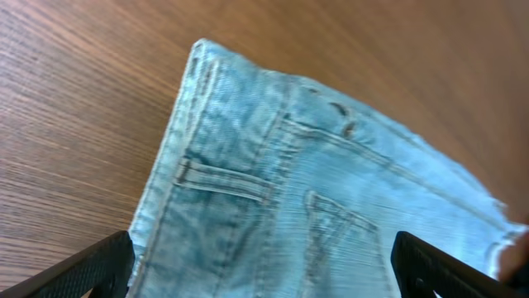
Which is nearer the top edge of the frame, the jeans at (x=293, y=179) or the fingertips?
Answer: the jeans at (x=293, y=179)
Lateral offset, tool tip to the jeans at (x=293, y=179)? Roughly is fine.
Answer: right by 1 inch
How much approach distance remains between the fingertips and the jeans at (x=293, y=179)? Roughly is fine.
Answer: 4 inches
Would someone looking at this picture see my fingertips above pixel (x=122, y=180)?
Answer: no
